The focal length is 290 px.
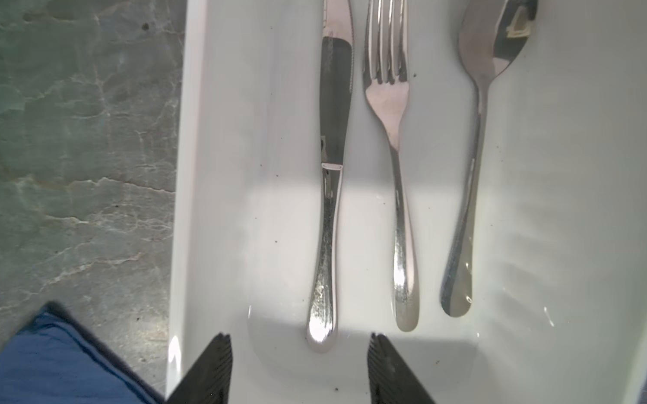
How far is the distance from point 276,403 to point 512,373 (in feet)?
0.417

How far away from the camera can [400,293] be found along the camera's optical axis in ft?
0.556

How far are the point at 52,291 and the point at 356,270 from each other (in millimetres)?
174

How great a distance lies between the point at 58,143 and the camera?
0.468ft

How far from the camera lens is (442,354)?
178mm

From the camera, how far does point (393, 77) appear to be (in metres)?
0.147

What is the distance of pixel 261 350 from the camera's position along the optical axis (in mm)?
171

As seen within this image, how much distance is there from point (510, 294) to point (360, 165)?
0.100m

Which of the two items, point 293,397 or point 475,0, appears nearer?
point 475,0

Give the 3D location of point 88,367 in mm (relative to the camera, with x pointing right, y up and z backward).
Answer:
(-137, -90, -163)

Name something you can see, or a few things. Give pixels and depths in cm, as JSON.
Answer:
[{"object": "knife", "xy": [332, 138], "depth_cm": 15.0}, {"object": "fork", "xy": [396, 187], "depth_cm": 15.9}, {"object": "spoon", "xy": [476, 151], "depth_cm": 15.8}]

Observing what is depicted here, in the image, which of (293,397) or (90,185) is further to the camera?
(293,397)

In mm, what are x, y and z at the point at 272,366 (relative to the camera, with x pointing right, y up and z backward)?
(-31, -90, -174)

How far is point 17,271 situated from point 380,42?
23.1 centimetres

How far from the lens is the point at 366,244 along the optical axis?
6.43 inches

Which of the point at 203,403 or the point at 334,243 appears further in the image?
the point at 334,243

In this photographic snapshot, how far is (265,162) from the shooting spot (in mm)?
152

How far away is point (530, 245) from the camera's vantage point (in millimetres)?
156
